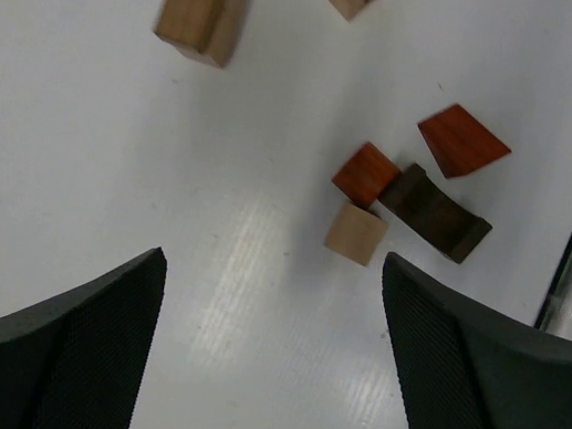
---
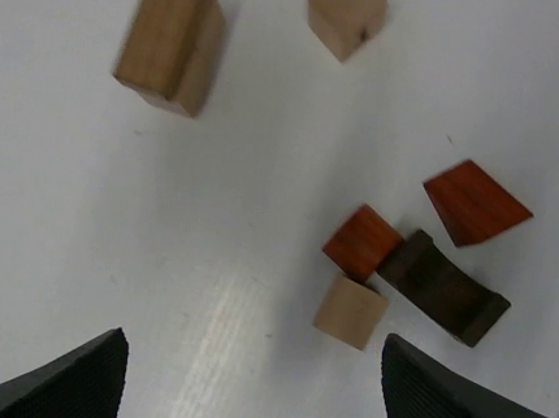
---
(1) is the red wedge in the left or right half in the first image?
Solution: right
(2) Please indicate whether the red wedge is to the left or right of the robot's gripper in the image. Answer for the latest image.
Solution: right
